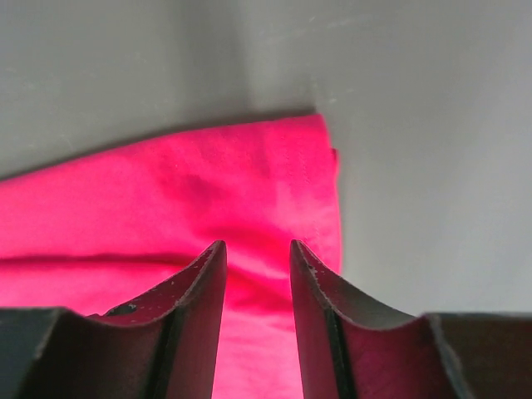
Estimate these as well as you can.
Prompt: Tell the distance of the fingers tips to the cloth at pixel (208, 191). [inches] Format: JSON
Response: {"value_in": 1.5}

